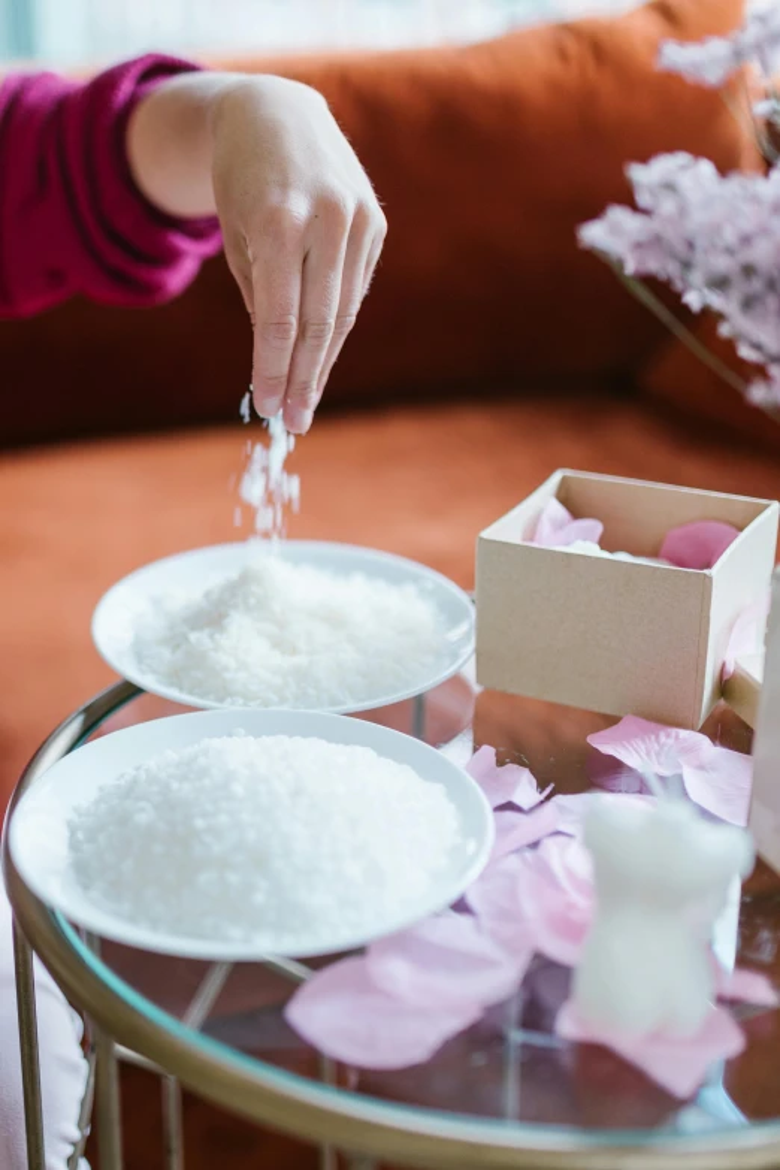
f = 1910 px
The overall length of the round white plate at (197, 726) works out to 0.209 meters.
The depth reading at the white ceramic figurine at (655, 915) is 0.712 meters.
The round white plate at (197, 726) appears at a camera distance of 0.892 meters.
